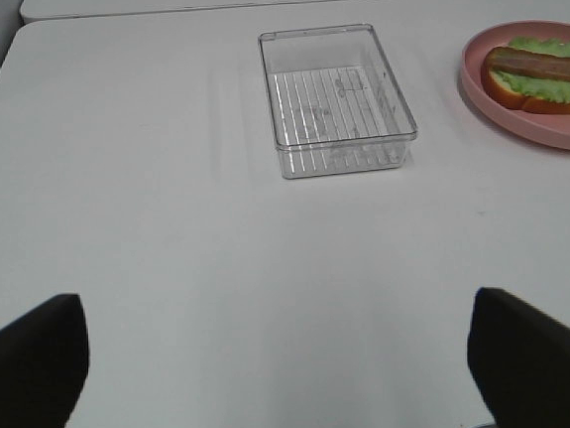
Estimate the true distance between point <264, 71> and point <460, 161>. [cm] 23.5
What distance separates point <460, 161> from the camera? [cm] 49.5
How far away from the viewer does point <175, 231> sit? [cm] 44.2
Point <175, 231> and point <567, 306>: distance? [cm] 32.8
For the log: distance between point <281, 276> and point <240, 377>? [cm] 8.9
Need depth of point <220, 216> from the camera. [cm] 45.3
